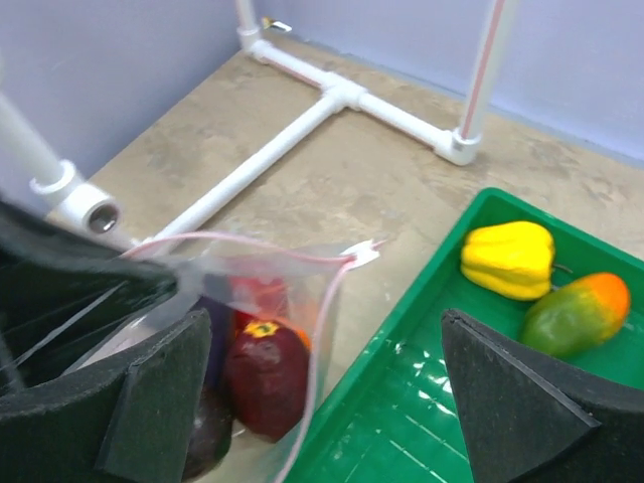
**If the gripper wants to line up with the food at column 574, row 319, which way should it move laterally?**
right

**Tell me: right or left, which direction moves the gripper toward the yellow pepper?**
right

